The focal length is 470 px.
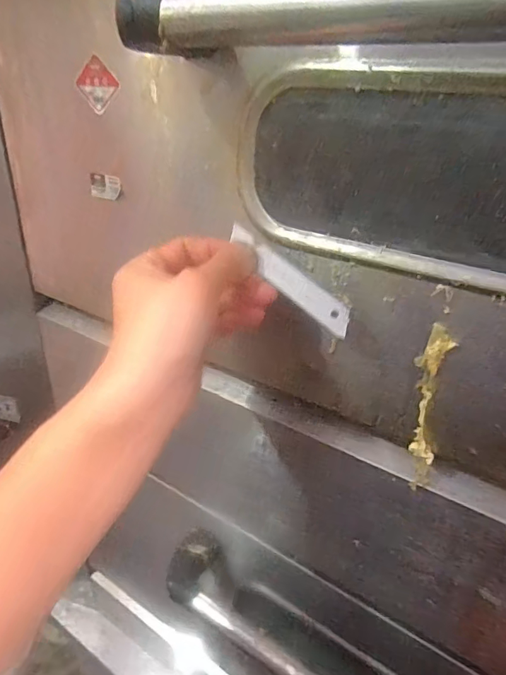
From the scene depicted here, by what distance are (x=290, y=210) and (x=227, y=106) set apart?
8.0cm

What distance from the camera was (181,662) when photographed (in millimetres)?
740

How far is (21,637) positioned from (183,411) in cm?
15.3

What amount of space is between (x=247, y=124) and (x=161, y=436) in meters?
0.207

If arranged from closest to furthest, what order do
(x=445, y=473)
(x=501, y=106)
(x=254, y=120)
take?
(x=501, y=106)
(x=254, y=120)
(x=445, y=473)

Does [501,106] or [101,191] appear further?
[101,191]

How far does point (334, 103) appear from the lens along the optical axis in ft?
0.896

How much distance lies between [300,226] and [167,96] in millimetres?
279

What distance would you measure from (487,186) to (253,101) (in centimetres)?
15.1

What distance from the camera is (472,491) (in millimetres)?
326

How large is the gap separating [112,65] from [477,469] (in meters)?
0.484

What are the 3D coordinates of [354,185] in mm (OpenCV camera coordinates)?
(61, -91, 283)

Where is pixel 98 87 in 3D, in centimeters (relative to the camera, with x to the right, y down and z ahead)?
(-12.2, -19.7, 37.2)

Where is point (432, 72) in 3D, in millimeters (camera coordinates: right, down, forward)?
(92, -135, 241)

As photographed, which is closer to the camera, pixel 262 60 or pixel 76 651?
pixel 262 60

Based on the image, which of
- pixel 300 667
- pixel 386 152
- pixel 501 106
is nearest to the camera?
pixel 501 106

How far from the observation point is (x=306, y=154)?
29.5 cm

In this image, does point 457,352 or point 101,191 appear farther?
point 101,191

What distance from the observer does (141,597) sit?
2.578 ft

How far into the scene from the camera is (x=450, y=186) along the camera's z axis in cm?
25.5

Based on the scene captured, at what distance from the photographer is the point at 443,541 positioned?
0.345 meters

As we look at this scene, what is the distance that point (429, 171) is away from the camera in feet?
0.847

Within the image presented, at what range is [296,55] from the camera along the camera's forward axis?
273 millimetres
